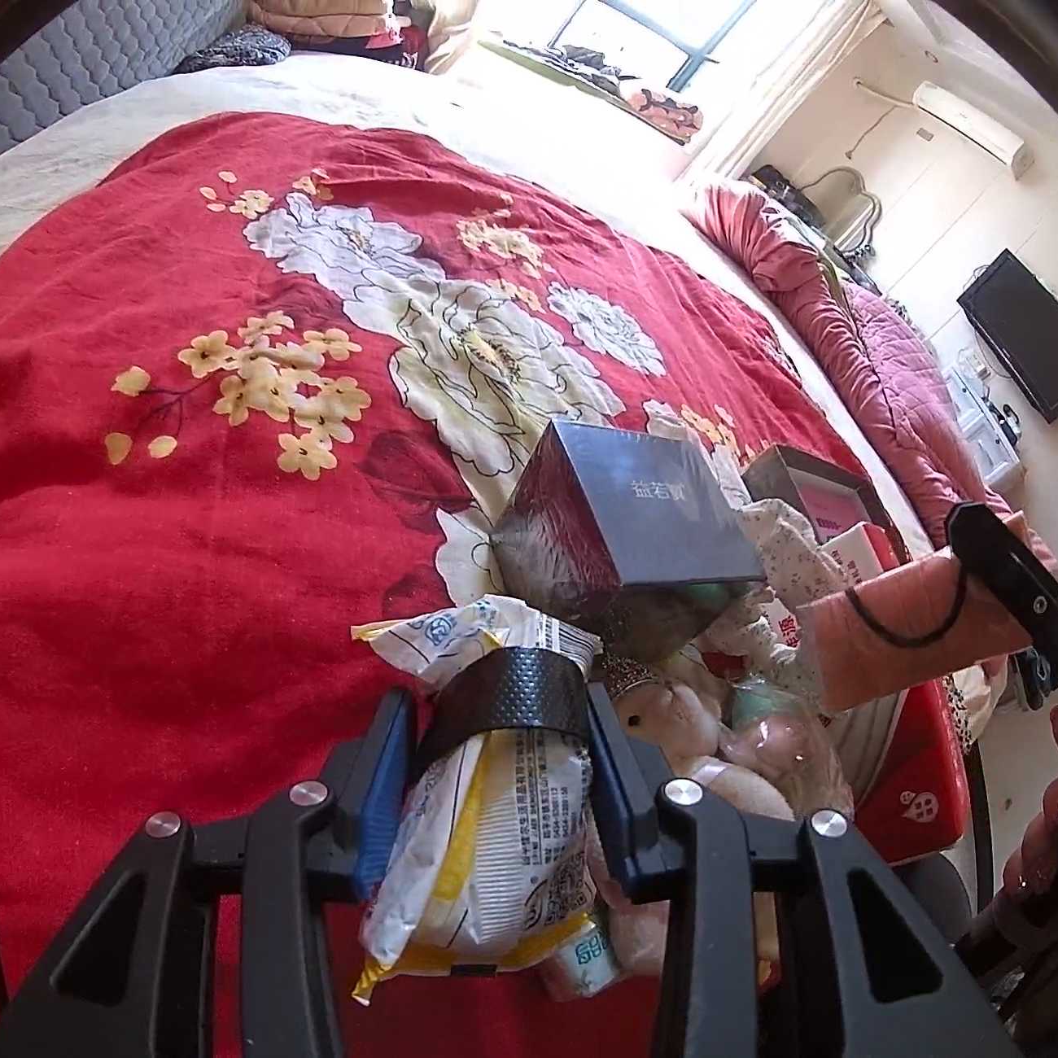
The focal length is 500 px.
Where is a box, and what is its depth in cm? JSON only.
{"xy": [618, 534], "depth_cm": 15.5}
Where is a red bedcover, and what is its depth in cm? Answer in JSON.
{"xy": [229, 417], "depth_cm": 17.4}
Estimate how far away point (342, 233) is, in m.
0.29
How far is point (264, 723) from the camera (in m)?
0.14
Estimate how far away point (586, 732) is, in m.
0.10
